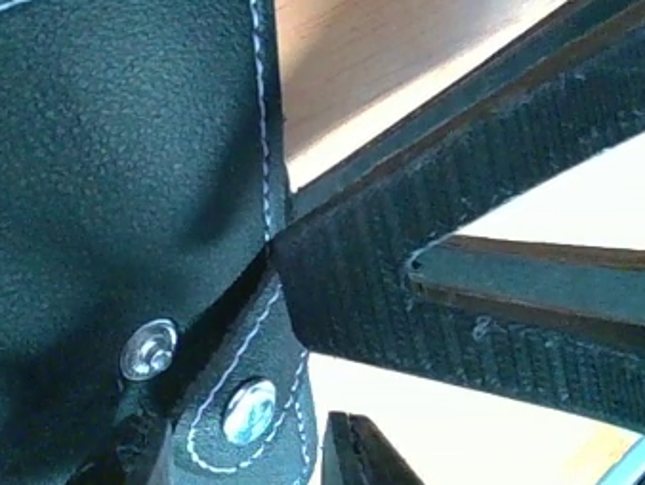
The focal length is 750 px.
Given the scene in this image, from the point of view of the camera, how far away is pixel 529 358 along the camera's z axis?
3.36 inches

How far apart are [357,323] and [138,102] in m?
0.04

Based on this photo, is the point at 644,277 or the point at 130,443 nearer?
the point at 130,443

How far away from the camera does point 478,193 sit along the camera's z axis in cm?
8.1

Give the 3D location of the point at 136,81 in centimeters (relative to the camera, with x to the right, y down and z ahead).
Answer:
(-2.0, -1.7, 7.6)

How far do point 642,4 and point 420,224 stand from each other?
0.103 ft

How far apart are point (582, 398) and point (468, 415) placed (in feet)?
0.47

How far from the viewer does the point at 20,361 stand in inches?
3.29

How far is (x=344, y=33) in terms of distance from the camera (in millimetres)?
117

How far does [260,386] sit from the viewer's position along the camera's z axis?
4.30 inches

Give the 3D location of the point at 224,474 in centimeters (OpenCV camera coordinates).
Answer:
(-1.5, 3.5, 11.6)

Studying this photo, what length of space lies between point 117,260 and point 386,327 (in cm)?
3.2

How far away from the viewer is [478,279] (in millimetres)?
113

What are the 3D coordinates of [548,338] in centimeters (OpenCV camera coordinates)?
(2.4, 1.0, 8.4)

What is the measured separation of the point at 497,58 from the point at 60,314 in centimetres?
6.9

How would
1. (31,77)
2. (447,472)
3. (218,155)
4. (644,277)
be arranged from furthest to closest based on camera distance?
(447,472) → (644,277) → (218,155) → (31,77)

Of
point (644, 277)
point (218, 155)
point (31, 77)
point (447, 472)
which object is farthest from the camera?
point (447, 472)

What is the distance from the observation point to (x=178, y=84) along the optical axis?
8.0 cm

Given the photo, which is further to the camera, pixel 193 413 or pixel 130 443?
pixel 193 413

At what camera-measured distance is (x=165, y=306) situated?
0.10 meters

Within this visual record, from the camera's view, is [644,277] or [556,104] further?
[644,277]

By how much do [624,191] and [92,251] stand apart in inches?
7.11

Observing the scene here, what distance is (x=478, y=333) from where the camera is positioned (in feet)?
0.28
